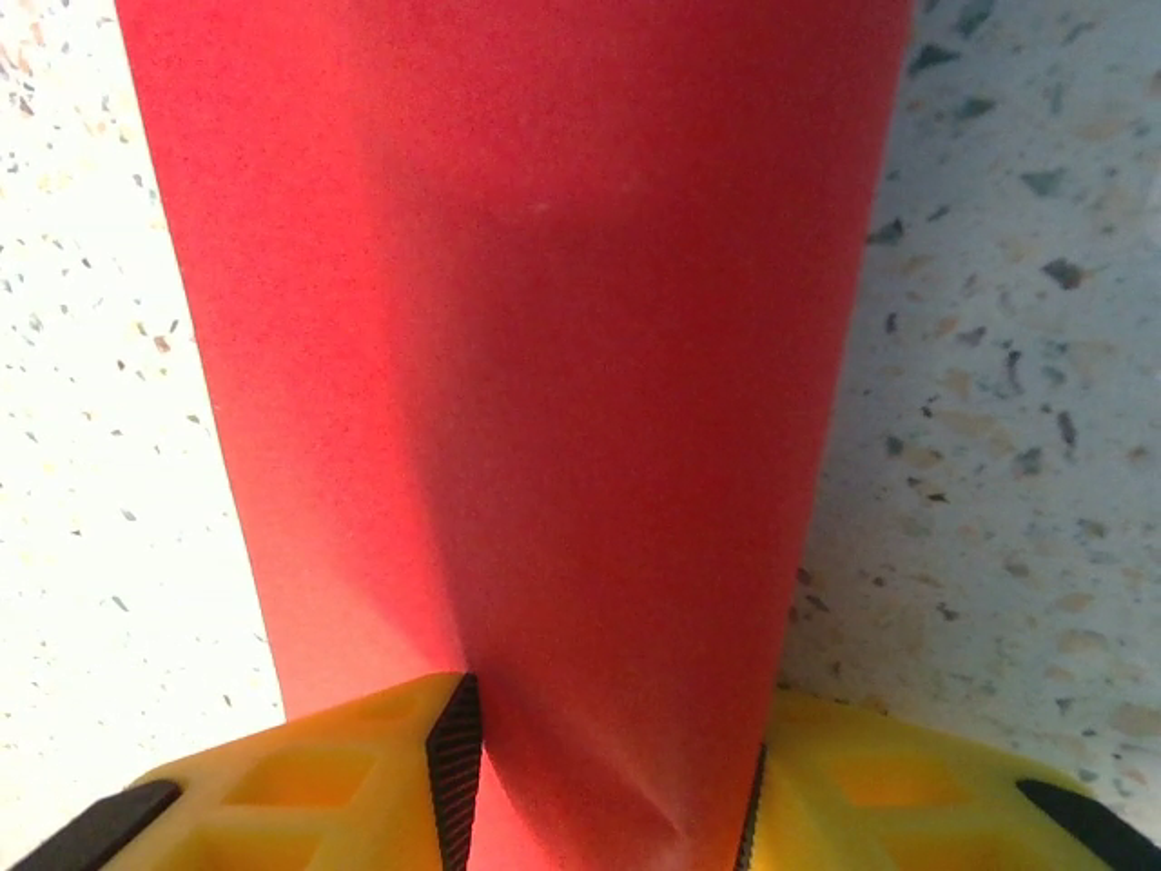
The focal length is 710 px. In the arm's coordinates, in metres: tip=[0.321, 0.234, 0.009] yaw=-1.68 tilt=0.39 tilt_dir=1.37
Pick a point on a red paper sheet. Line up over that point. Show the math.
Red paper sheet: at (517, 254)
Going straight down, the gripper lands at: (593, 706)
Error right in the image: about -0.006 m
Error up in the image: about 0.058 m
Image right, in the arm's axes = (cos(yaw), sin(yaw)) = (cos(-1.68), sin(-1.68)) = (-0.109, -0.994)
Image up, in the arm's axes = (-sin(yaw), cos(yaw)) = (0.994, -0.109)
Move = error right * image right + error up * image up = -0.006 * (-0.109, -0.994) + 0.058 * (0.994, -0.109) = (0.058, 0.000) m
Target = tip + move = (0.321, 0.234) + (0.058, 0.000) = (0.379, 0.234) m
Distance to move = sqrt(0.058^2 + 0.000^2) = 0.058 m
Already lined up (within 0.02 m)? 0.058 >= 0.02, so no
